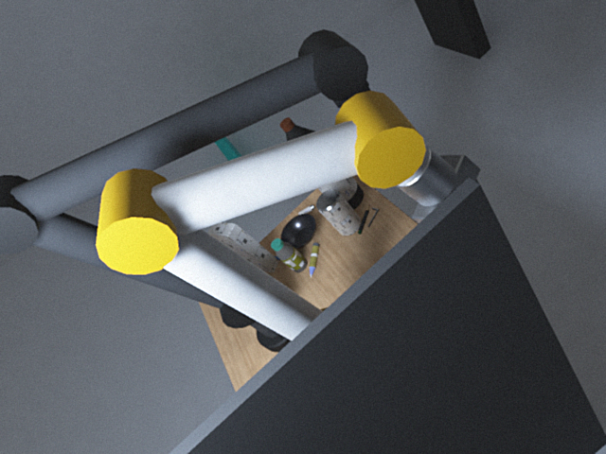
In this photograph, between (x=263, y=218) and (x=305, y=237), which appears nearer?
(x=305, y=237)

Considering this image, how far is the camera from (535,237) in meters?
1.868

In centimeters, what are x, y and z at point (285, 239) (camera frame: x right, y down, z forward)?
(-4.8, 3.5, 131.8)

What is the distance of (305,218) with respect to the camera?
4.338 ft

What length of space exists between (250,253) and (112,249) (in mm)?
653

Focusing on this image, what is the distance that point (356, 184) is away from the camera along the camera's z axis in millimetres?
1250

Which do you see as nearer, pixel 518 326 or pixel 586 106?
pixel 518 326

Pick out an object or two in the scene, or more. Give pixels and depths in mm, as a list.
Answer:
- bowl [299,231]: 1333 mm
- bottle [290,255]: 1201 mm
- can [338,212]: 1155 mm
- box [243,245]: 1217 mm

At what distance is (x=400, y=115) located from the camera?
2.094ft

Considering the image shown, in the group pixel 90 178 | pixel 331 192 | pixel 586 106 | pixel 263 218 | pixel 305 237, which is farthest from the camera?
pixel 263 218

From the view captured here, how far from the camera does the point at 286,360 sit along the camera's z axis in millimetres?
583

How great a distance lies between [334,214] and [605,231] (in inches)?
46.35

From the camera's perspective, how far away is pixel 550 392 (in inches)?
39.52

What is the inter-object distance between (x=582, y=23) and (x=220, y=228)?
2.191 metres

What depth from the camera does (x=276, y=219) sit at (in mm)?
2821

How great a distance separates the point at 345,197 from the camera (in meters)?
1.230

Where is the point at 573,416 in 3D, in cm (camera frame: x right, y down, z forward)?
(65.0, 45.6, 114.5)

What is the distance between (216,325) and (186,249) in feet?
2.340
